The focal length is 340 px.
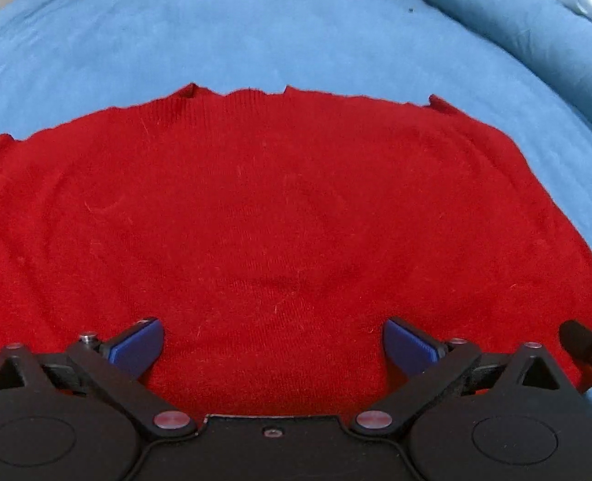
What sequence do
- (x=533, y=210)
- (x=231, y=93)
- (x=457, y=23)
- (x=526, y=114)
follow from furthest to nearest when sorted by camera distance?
(x=457, y=23), (x=526, y=114), (x=231, y=93), (x=533, y=210)

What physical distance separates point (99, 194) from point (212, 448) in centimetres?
15.1

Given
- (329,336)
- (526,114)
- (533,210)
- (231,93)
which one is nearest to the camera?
(329,336)

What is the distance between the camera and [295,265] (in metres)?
0.15

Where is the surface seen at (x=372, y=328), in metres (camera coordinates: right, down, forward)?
(0.032, 0.036, 0.133)

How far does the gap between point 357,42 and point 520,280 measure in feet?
1.10

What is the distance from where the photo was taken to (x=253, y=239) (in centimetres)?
15.3

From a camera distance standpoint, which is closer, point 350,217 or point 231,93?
point 350,217

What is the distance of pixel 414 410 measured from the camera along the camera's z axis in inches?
2.52

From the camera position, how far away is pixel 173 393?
0.356 feet

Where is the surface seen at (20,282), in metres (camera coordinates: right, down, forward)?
(-0.126, 0.019, 0.118)

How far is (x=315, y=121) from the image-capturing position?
218mm

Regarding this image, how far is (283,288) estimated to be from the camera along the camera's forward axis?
0.457ft

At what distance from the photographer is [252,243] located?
151 millimetres

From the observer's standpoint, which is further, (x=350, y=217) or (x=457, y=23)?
(x=457, y=23)

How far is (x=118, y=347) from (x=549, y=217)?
255 millimetres

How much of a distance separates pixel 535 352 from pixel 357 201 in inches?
4.58

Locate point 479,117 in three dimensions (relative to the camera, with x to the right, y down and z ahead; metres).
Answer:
(0.182, -0.121, 0.285)

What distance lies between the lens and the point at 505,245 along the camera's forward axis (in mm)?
168

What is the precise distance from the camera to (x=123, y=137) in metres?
0.19

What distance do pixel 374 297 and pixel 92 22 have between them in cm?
51.0

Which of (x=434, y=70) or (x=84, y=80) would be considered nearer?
(x=84, y=80)

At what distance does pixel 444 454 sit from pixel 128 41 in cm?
41.9
